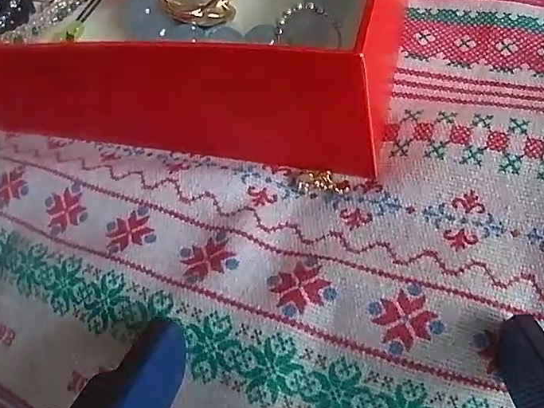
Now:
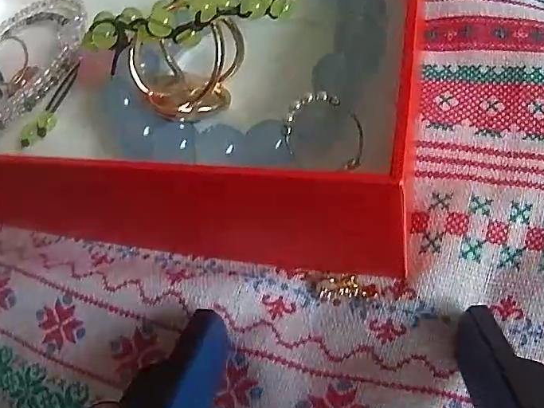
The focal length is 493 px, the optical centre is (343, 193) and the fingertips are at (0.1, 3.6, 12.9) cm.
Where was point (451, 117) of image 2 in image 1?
[427, 50]
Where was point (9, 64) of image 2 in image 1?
out of view
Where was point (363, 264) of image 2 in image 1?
[337, 156]
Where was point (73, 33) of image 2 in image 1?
out of view
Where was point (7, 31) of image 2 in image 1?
out of view
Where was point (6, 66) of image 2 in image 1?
out of view
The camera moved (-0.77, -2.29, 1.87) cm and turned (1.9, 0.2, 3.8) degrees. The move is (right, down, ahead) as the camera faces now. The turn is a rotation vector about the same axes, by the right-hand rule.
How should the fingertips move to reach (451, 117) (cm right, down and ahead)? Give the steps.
Match in image 1: (427, 50)
Lens distortion: too large to triangulate
Estimated depth ≈ 14.7 cm
Right of the camera = (x − centre x) × depth ÷ focal length = (451 − 343) × 14.7 ÷ 493 = 3.2 cm
Down from the camera = (y − centre y) × depth ÷ focal length = (117 − 193) × 14.7 ÷ 493 = -2.3 cm
Offset = (right, down, depth) − fingertips = (3.2, -2.3, 14.7) − (0.1, 3.6, 12.9) = (3.1, -5.9, 1.8) cm
Between the fingers? no
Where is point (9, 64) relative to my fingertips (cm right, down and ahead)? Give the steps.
Match in image 1: out of view, so can't triangulate
Estimated depth ≈ 13.9 cm
Right of the camera ≈ -11.7 cm
Down from the camera ≈ -4.5 cm
Offset = (right, down, depth) − fingertips = (-11.7, -4.5, 13.9) − (0.1, 3.6, 12.9) = (-11.8, -8.1, 1.0) cm
Between the fingers? no
